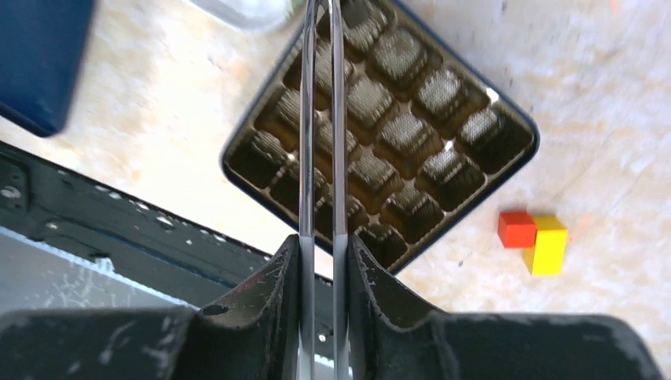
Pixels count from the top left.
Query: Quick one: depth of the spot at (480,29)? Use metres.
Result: 0.26 m.
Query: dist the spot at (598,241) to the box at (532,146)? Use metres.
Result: 0.16 m.
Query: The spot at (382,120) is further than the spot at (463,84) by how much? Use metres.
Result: 0.05 m.
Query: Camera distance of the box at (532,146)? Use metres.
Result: 0.24 m.
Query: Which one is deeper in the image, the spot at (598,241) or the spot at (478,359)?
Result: The spot at (598,241).
